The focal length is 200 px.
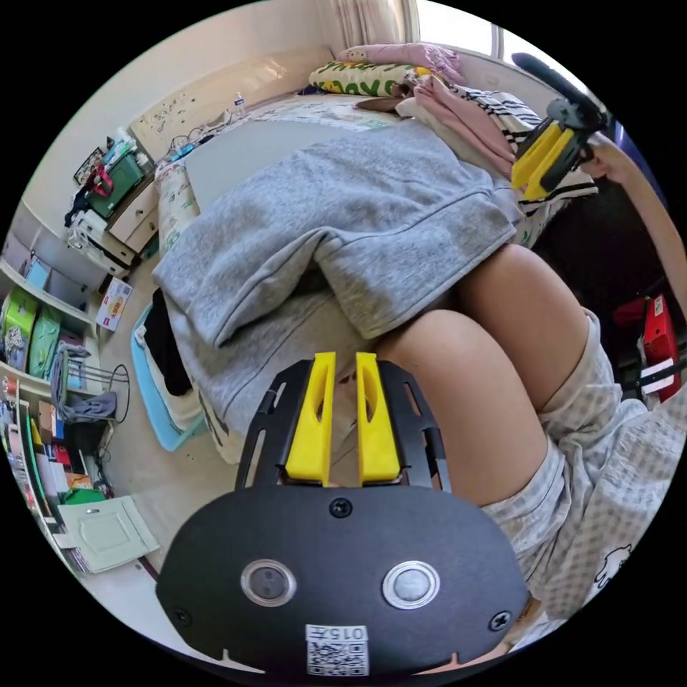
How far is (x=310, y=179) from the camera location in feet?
0.740

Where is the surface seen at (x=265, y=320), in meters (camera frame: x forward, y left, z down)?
(0.189, 0.082, -0.028)

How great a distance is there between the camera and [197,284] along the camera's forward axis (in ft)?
0.713

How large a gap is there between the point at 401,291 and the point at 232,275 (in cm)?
17.8

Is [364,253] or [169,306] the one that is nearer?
[364,253]

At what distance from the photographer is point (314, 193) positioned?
0.206 m

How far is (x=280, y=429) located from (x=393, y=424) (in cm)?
4.5

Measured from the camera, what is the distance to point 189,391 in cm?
48.1

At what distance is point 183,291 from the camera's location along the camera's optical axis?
8.61 inches

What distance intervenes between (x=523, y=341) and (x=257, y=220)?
321mm

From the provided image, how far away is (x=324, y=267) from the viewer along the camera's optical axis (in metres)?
0.166

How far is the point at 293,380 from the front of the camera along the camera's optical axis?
0.096 metres

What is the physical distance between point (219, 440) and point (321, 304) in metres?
0.220

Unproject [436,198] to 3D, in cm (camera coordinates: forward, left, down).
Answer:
(19.6, -11.3, -19.0)

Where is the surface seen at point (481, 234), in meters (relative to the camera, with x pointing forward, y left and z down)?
(0.177, -0.154, -0.131)

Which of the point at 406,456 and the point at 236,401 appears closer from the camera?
the point at 406,456

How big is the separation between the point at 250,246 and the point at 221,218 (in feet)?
0.365

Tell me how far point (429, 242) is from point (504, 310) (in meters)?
0.106

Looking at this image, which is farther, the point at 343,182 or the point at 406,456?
the point at 343,182

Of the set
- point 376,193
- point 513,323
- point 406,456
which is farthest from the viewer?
point 376,193

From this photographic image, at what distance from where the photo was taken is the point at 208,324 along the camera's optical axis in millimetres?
189

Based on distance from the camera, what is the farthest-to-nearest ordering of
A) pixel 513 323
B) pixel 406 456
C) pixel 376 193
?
pixel 376 193, pixel 513 323, pixel 406 456

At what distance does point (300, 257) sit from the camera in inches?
6.27
